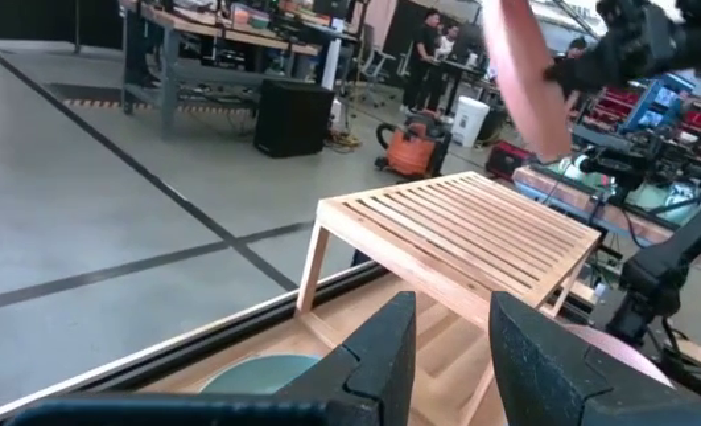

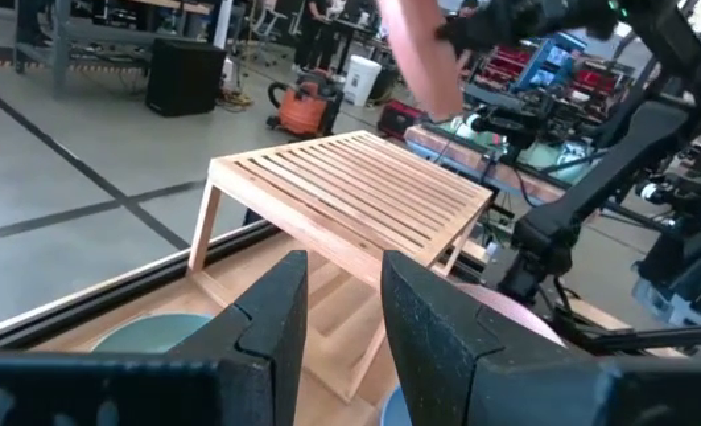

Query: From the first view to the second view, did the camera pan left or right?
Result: Right
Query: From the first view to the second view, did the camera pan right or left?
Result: Right
